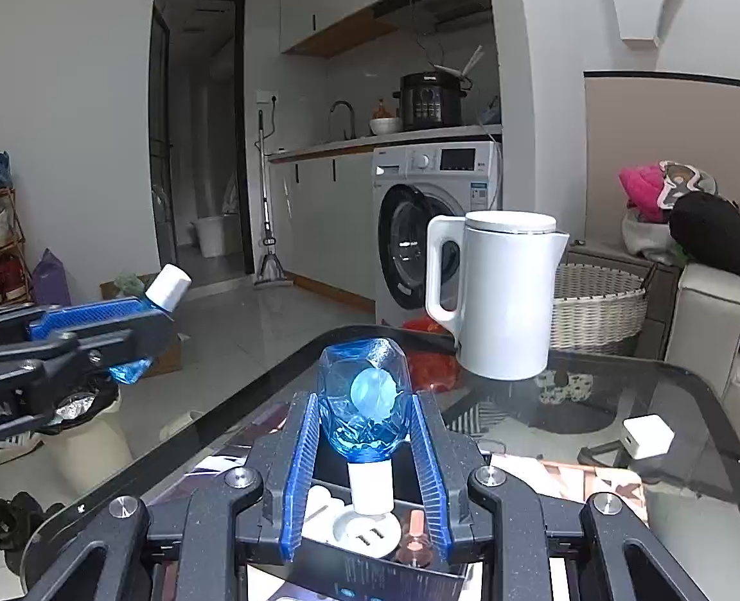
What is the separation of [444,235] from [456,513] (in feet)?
1.711

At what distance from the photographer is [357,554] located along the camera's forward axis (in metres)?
0.192

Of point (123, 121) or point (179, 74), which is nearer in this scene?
point (123, 121)

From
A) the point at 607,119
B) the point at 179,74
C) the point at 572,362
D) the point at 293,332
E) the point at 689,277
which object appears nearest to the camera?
the point at 572,362

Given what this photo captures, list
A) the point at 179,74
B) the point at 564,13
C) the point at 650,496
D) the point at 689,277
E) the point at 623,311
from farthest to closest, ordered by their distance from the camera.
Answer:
1. the point at 179,74
2. the point at 564,13
3. the point at 623,311
4. the point at 689,277
5. the point at 650,496

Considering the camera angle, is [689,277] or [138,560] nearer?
[138,560]

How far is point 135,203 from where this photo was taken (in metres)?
1.525

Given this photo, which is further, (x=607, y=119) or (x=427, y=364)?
(x=607, y=119)

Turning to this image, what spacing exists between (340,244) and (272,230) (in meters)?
0.736

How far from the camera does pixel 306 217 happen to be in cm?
231.8

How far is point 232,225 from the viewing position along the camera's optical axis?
3.445 m

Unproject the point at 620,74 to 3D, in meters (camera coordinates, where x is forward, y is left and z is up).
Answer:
(1.186, -1.043, 0.939)

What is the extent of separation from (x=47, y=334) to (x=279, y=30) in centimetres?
295.4

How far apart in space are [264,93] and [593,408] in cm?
268.1

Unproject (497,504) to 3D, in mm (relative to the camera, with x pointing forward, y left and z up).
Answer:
(69, -26, -41)

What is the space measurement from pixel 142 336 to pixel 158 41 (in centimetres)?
323.9

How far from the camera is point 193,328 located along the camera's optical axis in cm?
190.0

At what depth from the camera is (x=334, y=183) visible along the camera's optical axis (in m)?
2.018

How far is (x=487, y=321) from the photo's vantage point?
1.726ft

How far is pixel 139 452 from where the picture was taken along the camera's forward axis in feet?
3.159

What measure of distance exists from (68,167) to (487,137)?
1730 millimetres

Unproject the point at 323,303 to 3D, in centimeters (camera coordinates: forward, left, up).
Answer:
(224.0, 26.4, -1.7)

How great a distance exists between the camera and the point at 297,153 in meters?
2.230
